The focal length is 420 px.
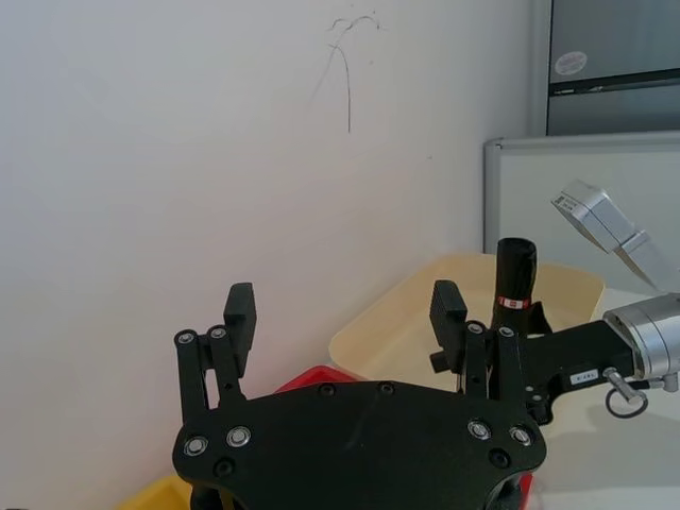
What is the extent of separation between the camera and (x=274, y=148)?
1.572ft

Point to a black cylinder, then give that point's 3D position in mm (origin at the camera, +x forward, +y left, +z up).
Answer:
[515, 276], at (467, -195, -19)

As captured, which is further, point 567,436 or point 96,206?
point 567,436

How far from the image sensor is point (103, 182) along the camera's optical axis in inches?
13.68

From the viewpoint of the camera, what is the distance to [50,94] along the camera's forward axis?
0.309m

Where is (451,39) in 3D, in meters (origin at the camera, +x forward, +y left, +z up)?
(0.733, -0.194, 0.388)

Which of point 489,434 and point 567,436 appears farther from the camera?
point 567,436

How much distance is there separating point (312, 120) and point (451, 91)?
36.5 centimetres

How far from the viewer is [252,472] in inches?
3.62

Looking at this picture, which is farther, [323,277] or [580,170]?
[580,170]

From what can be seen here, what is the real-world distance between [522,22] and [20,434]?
1.146 meters

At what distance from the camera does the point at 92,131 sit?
0.335 meters

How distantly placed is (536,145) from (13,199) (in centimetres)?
84.5

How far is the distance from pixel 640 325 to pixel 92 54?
19.03 inches

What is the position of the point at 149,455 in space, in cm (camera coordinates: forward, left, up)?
(41.7, 19.2, -19.7)

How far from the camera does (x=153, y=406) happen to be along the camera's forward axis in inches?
16.29

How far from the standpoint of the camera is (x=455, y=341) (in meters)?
0.150

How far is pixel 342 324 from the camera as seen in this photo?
623mm
